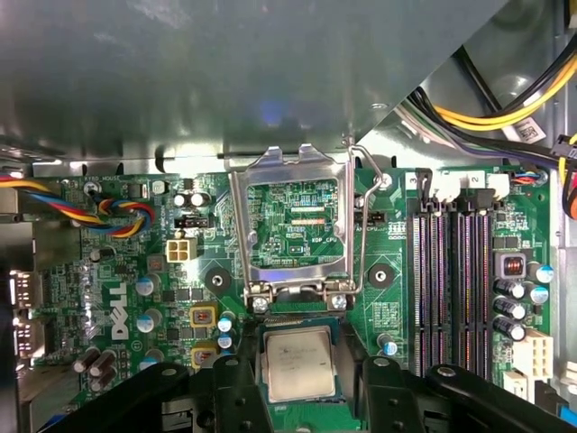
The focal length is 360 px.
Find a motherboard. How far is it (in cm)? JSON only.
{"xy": [447, 245], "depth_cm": 16.3}
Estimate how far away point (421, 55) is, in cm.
6.4
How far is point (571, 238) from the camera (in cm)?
17.2
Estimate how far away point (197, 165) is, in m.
0.171
